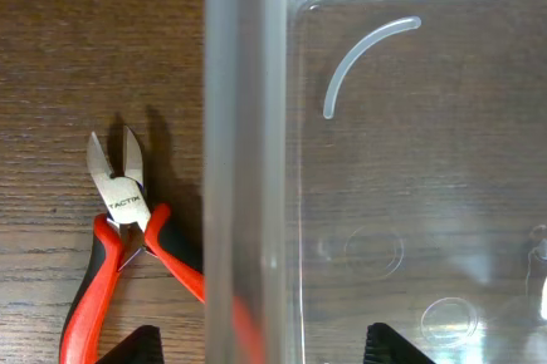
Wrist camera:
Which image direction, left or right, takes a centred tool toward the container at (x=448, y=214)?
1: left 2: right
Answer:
2
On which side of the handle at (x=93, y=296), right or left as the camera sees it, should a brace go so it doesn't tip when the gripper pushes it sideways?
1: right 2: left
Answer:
2
